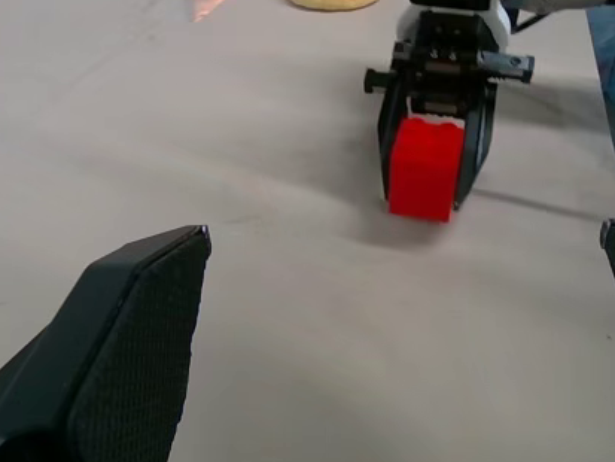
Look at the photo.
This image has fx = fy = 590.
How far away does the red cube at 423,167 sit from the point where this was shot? 26.8 centimetres, roughly.
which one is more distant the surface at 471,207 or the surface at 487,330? The surface at 471,207, it's more distant.
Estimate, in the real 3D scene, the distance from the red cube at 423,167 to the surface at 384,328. About 7.6 centimetres apart.
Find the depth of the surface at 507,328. Maybe 25.0 centimetres.
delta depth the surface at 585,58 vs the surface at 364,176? It's 12.2 centimetres farther away.
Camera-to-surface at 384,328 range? About 25.5 centimetres.
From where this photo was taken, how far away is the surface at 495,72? Close to 30.1 centimetres.
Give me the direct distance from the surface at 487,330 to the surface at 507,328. Straight line: 0.9 centimetres.
